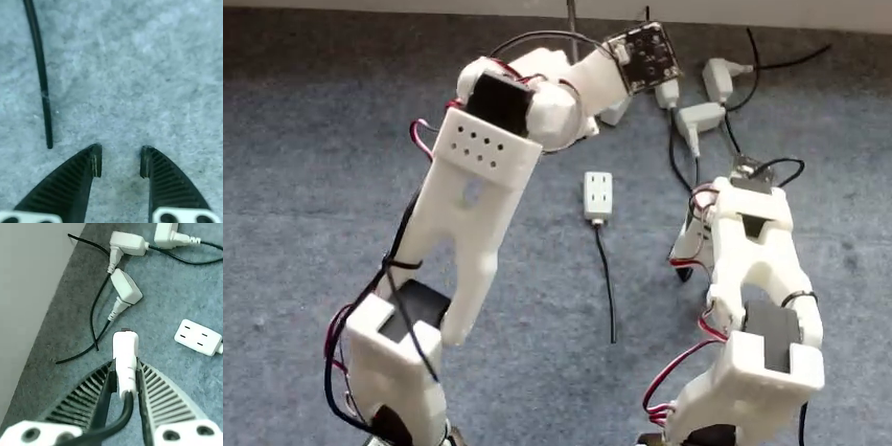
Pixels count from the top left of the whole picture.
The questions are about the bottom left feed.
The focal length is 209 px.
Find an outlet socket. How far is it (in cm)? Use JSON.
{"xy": [198, 338], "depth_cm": 24.5}
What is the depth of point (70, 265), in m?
0.374
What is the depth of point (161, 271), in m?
0.297
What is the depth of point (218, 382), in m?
0.249
